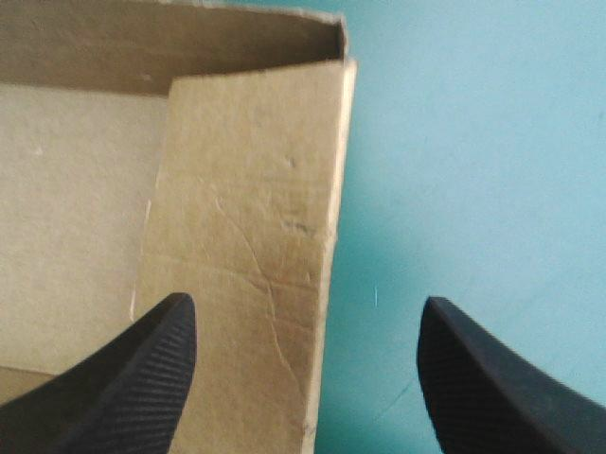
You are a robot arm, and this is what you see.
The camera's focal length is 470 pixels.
viewer distance to pixel <398, 427> = 25.3 centimeters
farther from lens, pixel <591, 275> or pixel <511, 399> = Pixel <591, 275>
real distance pixel <591, 275> to pixel <483, 276> = 5.3 centimeters
pixel <483, 276> depth from viewpoint = 24.9 centimeters
depth at pixel <514, 429> = 7.2 centimeters
pixel <511, 399> / pixel <394, 369> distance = 18.8 centimeters
pixel <184, 302> observed depth = 11.1 centimeters
